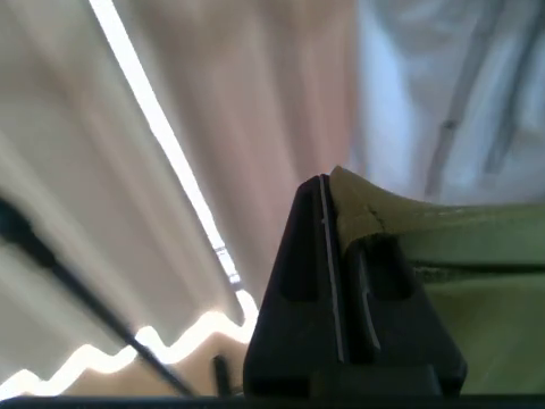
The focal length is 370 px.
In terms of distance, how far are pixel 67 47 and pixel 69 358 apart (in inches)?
35.06

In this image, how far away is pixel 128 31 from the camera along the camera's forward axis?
520mm

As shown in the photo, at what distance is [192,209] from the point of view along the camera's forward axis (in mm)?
763

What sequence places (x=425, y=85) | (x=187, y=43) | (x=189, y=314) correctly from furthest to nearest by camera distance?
1. (x=189, y=314)
2. (x=187, y=43)
3. (x=425, y=85)

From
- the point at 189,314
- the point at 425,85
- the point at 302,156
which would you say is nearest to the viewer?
the point at 425,85

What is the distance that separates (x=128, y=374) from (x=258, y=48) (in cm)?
94.3

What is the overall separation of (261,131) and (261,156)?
5.7 cm

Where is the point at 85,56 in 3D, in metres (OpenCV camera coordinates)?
(-0.263, -0.210, 0.537)

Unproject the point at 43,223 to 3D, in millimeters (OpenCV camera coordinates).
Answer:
(-427, 35, 718)

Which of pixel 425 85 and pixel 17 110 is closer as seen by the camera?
pixel 425 85

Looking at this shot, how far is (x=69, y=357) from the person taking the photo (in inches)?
41.73

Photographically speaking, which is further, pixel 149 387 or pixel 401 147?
pixel 149 387

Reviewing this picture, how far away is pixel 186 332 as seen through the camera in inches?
42.24

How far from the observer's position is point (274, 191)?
2.594 feet

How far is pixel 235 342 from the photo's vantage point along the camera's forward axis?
1.053 m

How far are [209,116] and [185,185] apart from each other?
15.3 centimetres

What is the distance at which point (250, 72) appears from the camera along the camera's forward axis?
60.0cm

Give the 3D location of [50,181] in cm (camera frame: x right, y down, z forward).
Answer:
(-37.6, -4.0, 65.0)

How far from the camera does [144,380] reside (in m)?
1.029

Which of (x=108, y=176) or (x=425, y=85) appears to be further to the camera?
(x=108, y=176)

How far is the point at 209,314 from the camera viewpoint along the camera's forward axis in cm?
104.4

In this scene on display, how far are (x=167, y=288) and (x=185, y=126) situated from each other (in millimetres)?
452

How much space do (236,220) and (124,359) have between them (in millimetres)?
604
